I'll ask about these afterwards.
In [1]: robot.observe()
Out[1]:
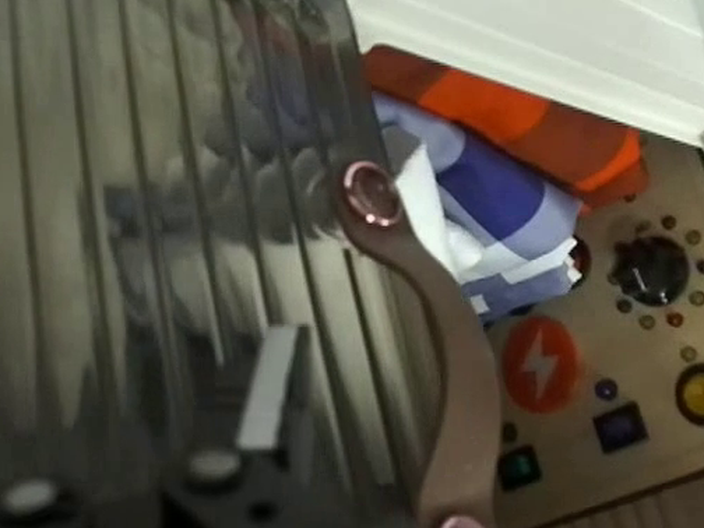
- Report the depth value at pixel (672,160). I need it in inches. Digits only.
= 15.7
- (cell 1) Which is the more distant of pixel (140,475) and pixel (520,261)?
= pixel (520,261)
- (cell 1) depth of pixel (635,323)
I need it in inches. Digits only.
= 16.2
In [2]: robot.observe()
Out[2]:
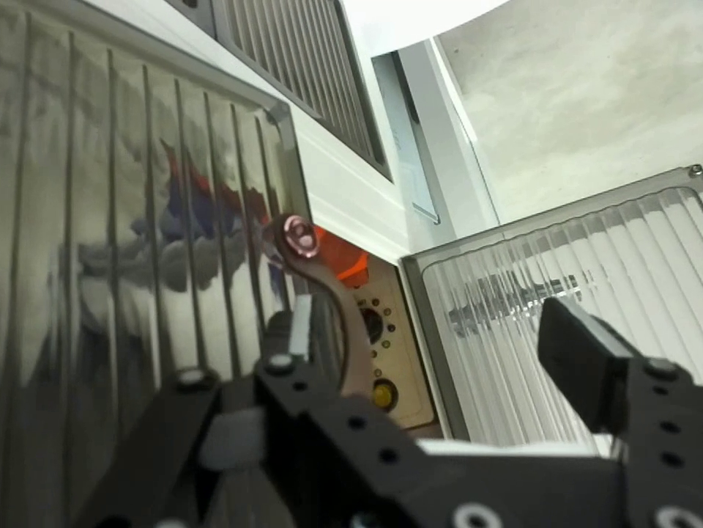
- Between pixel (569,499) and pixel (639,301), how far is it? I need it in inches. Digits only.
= 11.6
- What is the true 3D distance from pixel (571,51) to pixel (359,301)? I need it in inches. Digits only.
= 66.7
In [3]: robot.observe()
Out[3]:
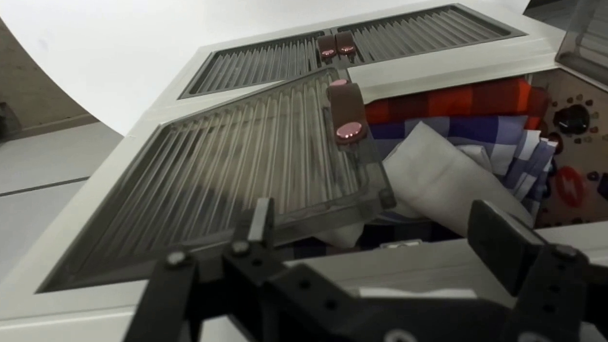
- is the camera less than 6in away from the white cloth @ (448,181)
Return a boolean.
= False
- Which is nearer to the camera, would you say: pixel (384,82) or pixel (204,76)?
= pixel (384,82)
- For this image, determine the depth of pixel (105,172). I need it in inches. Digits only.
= 11.9
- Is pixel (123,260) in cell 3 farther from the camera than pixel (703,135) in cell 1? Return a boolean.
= False
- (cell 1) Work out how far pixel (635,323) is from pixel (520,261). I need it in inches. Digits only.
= 2.4
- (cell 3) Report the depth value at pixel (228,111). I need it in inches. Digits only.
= 14.3
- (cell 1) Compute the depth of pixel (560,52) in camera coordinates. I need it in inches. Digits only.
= 13.4
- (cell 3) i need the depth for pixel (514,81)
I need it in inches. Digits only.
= 13.4
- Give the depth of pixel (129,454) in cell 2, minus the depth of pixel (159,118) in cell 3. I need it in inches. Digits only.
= -11.3
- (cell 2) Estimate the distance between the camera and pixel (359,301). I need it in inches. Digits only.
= 15.8
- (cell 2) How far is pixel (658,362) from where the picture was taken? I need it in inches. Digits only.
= 5.0
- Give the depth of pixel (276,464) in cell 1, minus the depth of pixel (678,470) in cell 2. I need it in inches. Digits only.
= 1.4
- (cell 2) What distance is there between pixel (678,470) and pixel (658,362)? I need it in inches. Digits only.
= 1.8
